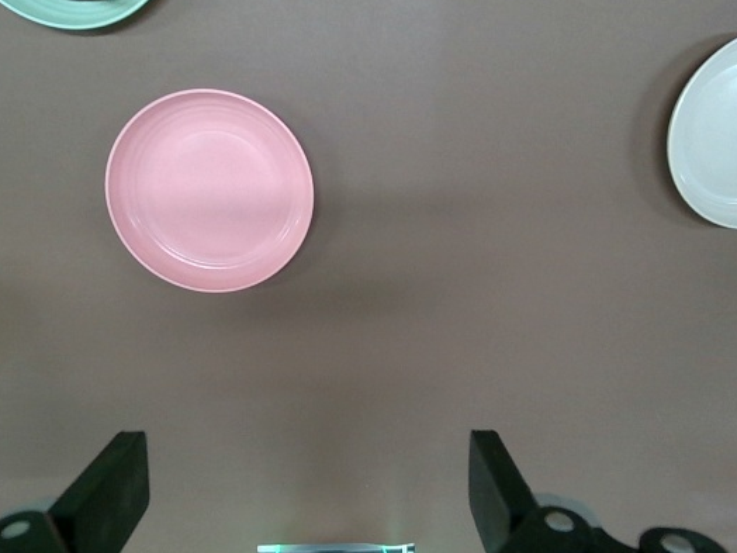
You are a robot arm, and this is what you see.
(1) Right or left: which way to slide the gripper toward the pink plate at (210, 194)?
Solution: left
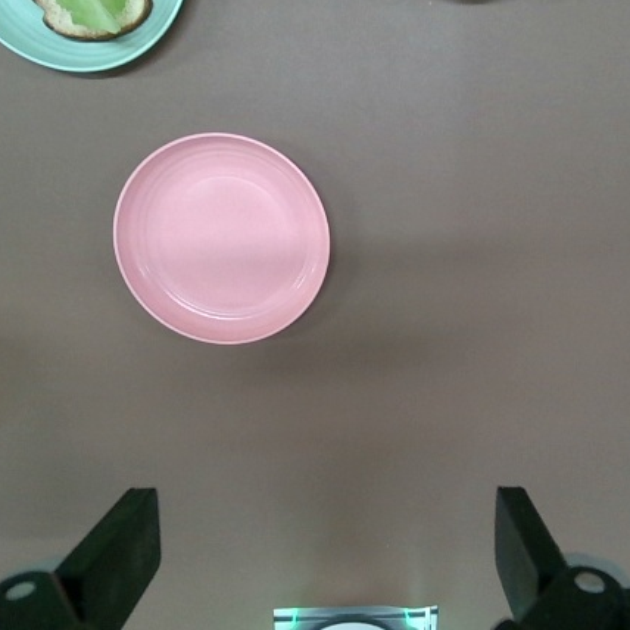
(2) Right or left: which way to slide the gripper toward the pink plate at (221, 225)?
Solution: left
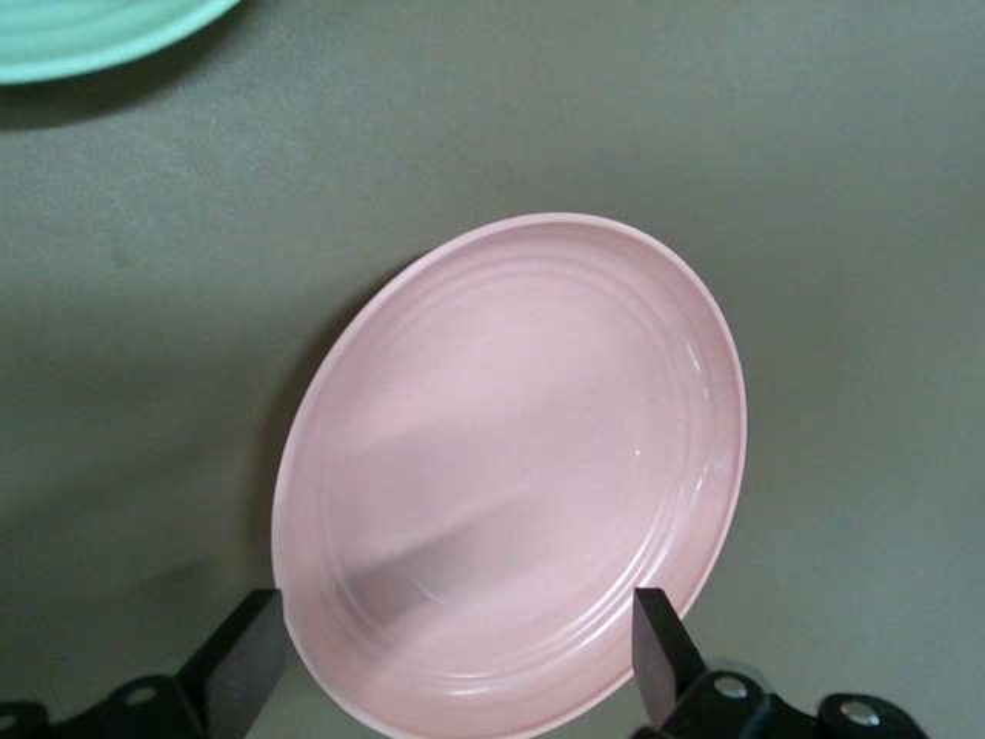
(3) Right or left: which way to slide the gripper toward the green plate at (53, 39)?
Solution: left
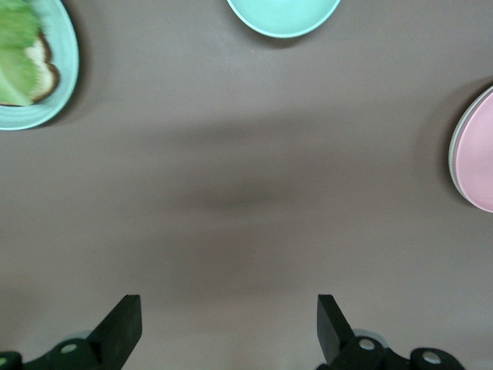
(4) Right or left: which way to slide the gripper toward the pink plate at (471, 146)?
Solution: right
